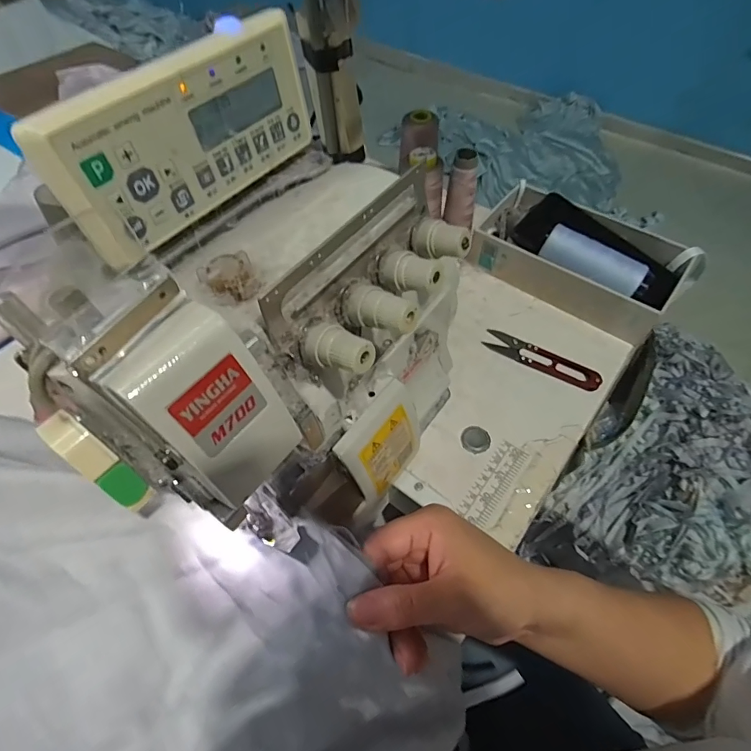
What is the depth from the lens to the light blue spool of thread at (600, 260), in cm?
44.0
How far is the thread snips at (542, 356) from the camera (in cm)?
44.9
